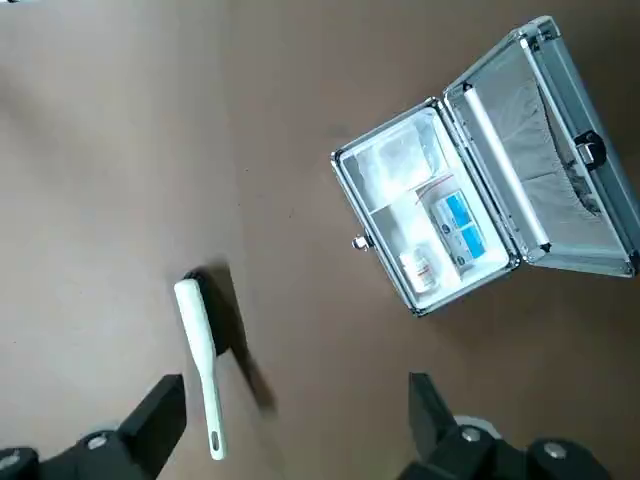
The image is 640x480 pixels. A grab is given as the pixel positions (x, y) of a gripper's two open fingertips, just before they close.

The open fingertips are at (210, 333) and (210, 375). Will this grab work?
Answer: No

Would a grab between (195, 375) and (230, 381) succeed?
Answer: Yes

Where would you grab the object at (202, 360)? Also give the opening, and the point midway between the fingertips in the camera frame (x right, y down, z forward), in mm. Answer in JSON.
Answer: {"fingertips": [[191, 361], [230, 347]], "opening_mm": 70, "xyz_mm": [-180, 184, 629]}

